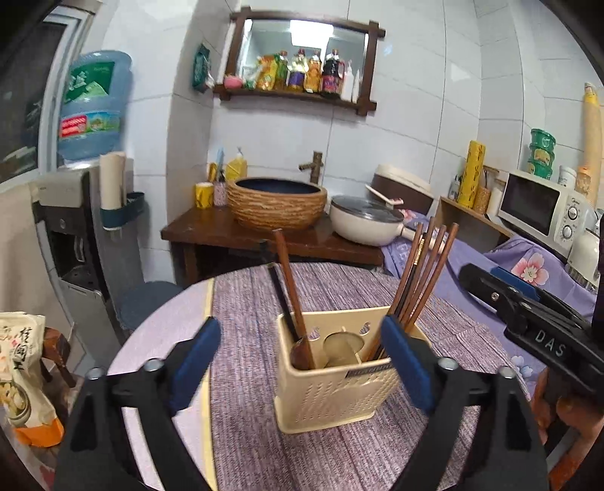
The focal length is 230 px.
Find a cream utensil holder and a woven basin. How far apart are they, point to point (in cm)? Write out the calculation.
Cream utensil holder: at (321, 397), depth ≈ 18.4 cm
Woven basin: at (265, 203), depth ≈ 71.2 cm
Offset across the image ≈ 32.0 cm
Depth offset = 71.2 - 18.4 = 52.8 cm
Total distance = √(offset across the image² + depth offset²) = √(32.0² + 52.8²) = 61.7 cm
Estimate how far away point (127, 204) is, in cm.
55.7
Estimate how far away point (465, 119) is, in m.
0.918
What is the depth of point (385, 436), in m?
0.222
